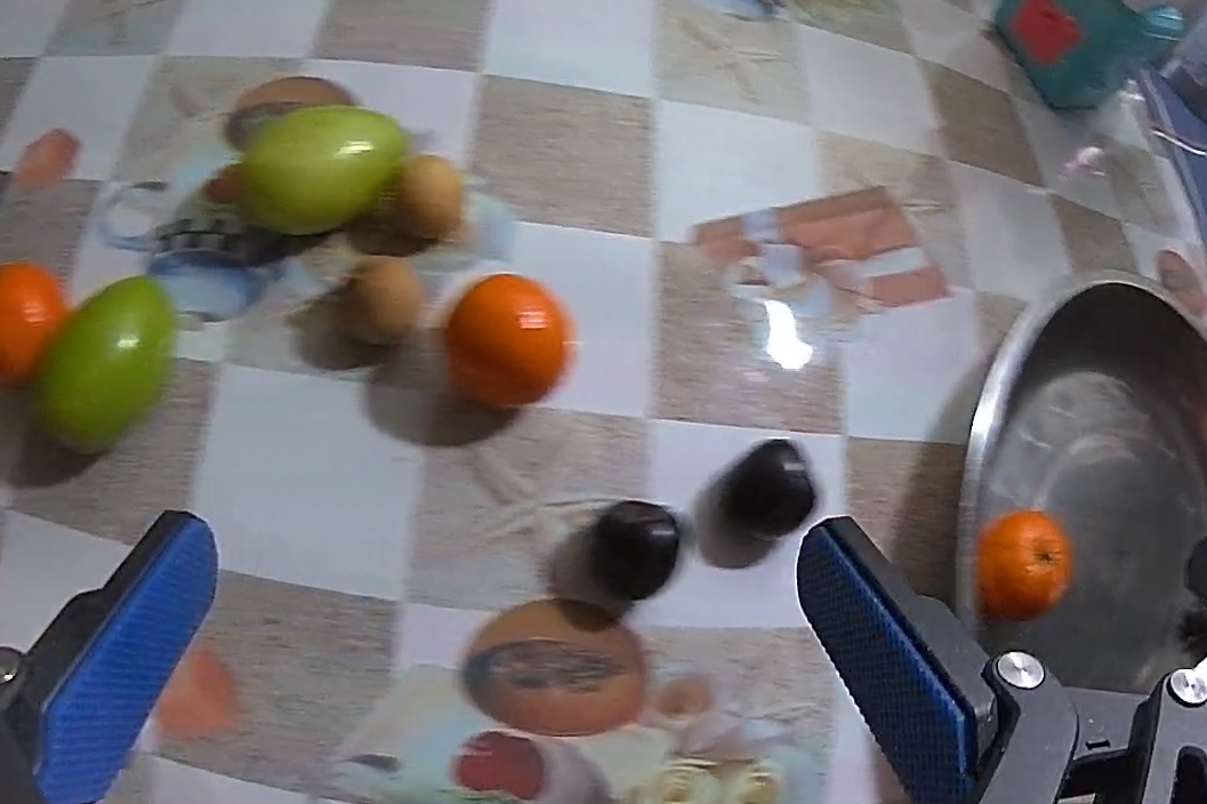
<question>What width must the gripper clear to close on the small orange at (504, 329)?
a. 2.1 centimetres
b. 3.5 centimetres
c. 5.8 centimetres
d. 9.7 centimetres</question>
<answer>b</answer>
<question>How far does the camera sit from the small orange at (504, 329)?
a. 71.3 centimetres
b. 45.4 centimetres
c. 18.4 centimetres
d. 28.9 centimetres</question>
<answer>c</answer>
